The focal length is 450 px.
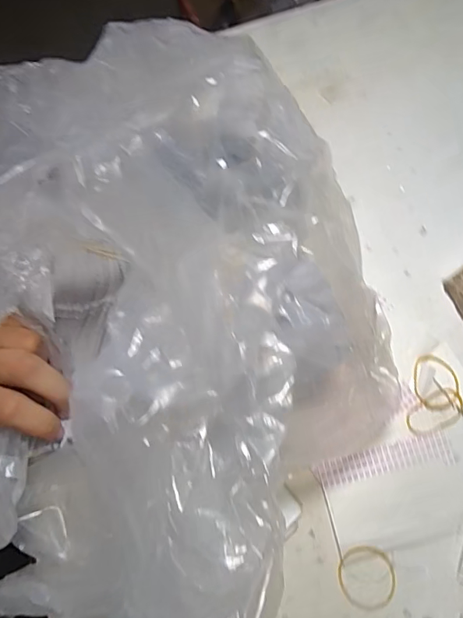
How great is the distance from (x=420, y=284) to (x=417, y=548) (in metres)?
0.22

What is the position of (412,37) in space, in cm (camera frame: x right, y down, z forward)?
(19.7, -29.4, 45.9)

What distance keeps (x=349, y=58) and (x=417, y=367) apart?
0.33m

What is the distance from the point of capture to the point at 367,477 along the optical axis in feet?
1.16

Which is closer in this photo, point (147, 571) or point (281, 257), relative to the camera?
point (147, 571)

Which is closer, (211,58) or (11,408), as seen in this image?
(11,408)

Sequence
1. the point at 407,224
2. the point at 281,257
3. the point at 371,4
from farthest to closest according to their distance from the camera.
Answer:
1. the point at 371,4
2. the point at 407,224
3. the point at 281,257

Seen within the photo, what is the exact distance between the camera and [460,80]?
45.0cm

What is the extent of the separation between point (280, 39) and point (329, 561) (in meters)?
0.49

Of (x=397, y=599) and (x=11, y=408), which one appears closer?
(x=11, y=408)

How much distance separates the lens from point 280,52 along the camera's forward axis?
0.45 meters

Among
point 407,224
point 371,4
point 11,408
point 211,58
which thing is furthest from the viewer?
point 371,4

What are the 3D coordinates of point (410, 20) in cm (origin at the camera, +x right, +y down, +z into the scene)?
(19.7, -31.7, 46.5)

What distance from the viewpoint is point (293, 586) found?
344 mm

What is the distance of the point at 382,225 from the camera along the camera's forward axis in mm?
418

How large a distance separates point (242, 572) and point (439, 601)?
242 millimetres

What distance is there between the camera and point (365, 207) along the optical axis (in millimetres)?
421

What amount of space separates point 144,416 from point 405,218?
346mm

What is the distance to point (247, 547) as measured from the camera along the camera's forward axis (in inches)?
7.33

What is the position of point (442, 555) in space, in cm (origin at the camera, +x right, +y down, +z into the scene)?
(16.1, 18.7, 33.8)

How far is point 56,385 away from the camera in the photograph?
0.30 meters

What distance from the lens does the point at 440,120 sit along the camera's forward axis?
1.439 feet

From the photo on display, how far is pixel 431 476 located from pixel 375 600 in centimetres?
10.0
